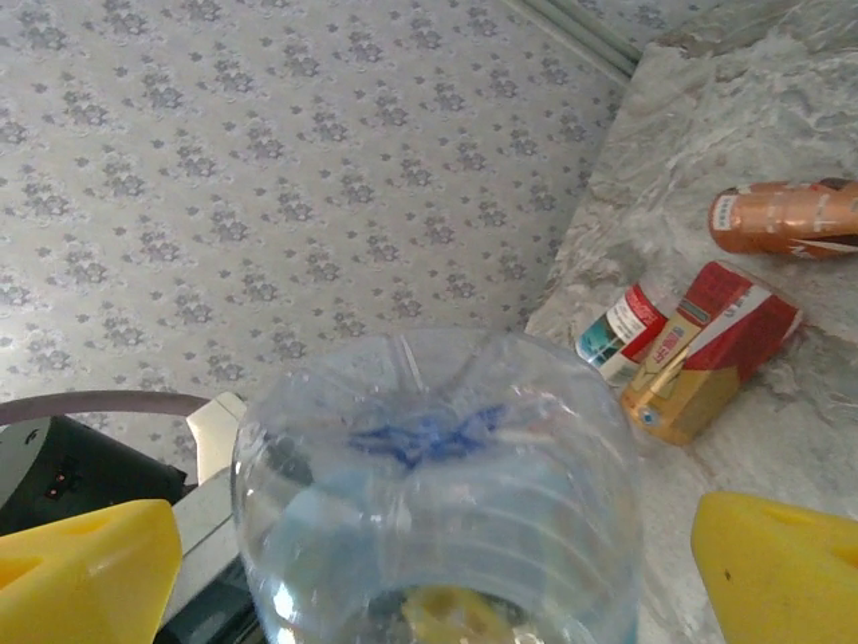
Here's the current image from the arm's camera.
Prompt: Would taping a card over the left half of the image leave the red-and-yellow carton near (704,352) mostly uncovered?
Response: yes

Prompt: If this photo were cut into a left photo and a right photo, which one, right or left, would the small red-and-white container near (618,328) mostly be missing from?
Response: left

